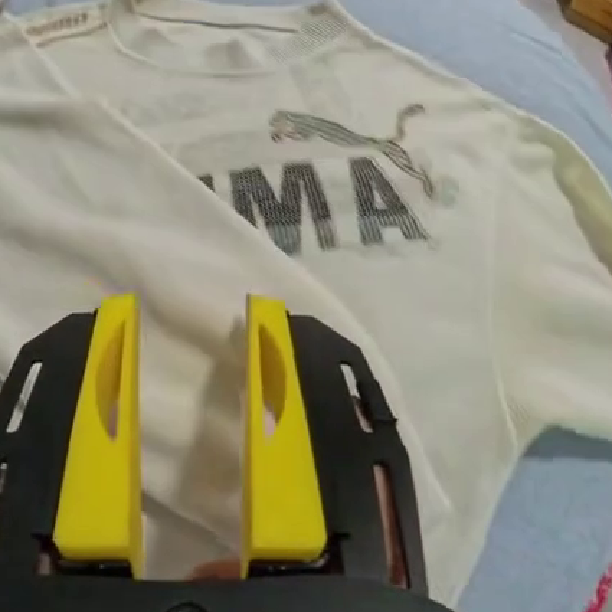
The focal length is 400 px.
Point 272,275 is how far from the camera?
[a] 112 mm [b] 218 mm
[b] 218 mm

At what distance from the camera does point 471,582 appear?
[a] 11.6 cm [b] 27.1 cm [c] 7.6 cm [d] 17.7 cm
[d] 17.7 cm

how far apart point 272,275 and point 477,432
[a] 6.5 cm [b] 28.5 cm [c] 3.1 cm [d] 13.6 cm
[d] 13.6 cm

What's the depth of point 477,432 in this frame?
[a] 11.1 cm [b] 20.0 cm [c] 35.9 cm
[b] 20.0 cm

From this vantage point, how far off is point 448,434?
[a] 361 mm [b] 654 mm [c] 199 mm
[c] 199 mm

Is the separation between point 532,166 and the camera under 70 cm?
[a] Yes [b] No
[a] Yes

